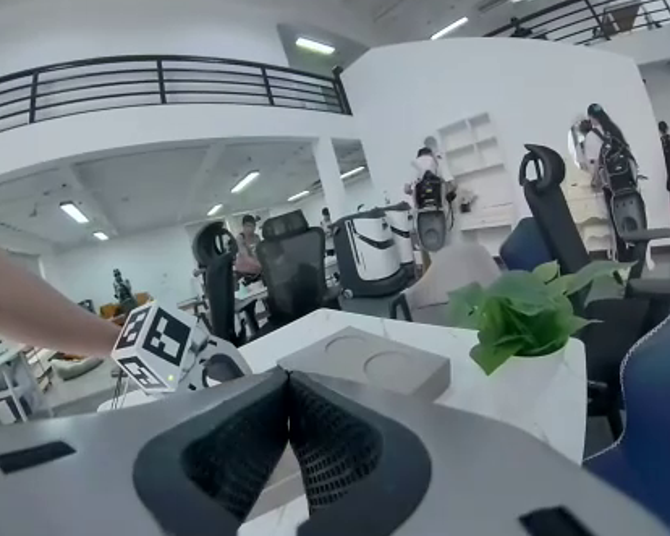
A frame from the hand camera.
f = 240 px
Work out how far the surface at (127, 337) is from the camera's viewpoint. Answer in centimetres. roughly 20.4 centimetres
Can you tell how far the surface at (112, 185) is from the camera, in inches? roughly 105.6 inches
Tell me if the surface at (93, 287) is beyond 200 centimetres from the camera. yes
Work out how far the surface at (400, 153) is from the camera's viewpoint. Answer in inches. roughly 133.3 inches
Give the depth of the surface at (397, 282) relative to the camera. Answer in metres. roughly 2.943 metres
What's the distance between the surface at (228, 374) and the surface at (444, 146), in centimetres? roughly 352.7 centimetres
